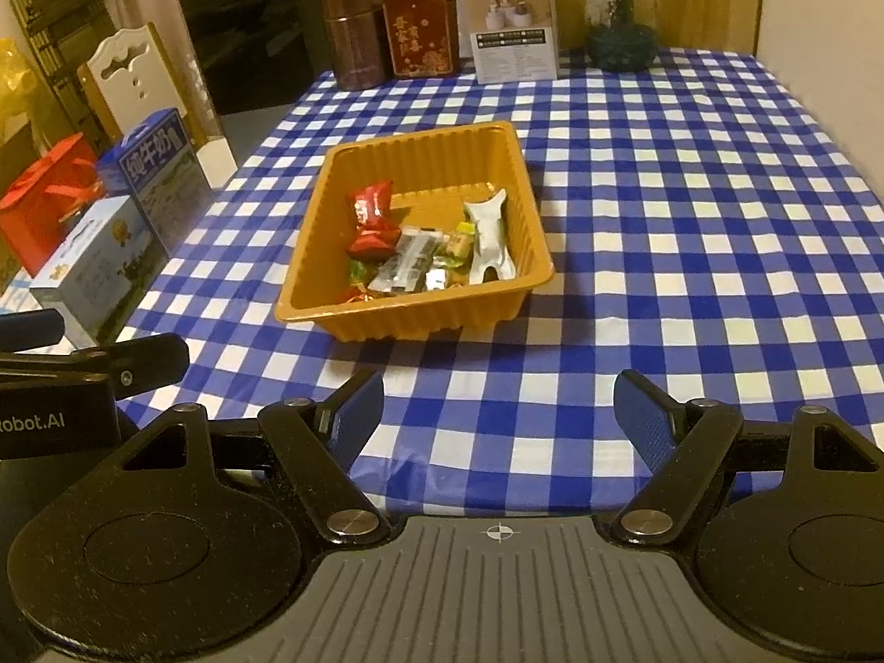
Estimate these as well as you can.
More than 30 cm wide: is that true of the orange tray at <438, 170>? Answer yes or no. no
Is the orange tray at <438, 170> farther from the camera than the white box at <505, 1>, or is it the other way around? the white box
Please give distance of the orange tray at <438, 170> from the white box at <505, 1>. 33 cm
